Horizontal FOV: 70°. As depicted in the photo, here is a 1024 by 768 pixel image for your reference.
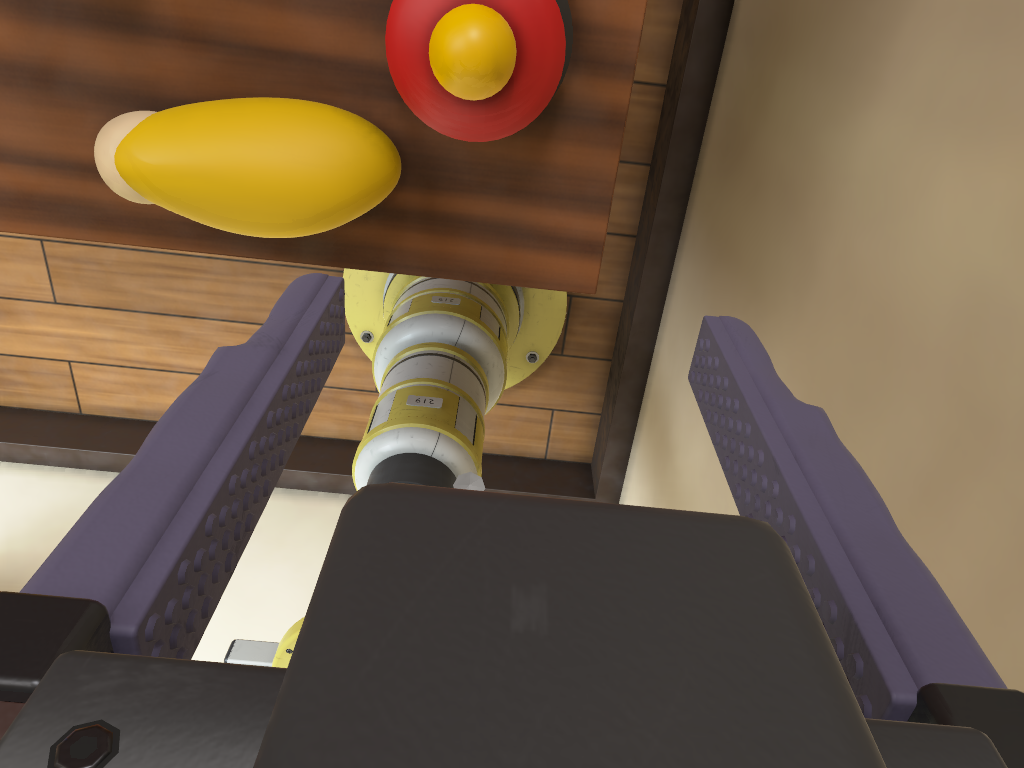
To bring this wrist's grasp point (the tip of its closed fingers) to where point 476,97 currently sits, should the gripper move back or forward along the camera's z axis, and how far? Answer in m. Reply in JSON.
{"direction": "forward", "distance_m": 0.207}

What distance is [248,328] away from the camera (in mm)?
1444

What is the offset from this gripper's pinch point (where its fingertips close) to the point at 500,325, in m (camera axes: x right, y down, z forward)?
(-0.021, -0.082, 1.006)

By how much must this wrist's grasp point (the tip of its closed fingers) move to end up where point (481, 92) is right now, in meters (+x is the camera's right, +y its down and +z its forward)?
(-0.018, -0.136, 0.202)

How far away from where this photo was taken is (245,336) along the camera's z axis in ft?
4.77

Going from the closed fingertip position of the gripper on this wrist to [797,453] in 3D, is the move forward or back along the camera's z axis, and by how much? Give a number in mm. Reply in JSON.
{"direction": "back", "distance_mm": 51}

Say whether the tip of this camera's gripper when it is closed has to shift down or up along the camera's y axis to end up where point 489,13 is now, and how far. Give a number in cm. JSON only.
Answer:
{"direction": "up", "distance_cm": 16.8}

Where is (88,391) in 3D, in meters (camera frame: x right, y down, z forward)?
(-0.888, 0.016, 1.526)

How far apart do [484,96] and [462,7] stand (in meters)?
0.04

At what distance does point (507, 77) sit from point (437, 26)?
0.04 meters

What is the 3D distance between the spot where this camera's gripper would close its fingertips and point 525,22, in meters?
0.27

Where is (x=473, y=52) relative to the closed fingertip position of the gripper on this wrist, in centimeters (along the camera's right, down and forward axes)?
(-2.1, -14.7, 18.3)

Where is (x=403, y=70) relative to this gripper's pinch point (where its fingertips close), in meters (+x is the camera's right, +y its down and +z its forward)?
(-0.060, -0.153, 0.217)

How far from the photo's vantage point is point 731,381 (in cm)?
14.2

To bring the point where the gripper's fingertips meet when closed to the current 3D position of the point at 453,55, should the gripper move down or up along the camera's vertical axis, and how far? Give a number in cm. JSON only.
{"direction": "up", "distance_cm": 14.7}

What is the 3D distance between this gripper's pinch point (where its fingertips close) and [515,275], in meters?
0.38

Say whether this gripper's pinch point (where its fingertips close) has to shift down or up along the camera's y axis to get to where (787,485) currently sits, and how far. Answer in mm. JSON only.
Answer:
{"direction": "down", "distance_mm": 28}

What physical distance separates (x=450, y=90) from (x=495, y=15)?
4.2 centimetres

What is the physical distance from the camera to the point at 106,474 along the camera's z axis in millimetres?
1474

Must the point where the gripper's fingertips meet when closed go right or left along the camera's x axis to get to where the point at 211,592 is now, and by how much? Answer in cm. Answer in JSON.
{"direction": "left", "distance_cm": 4.3}
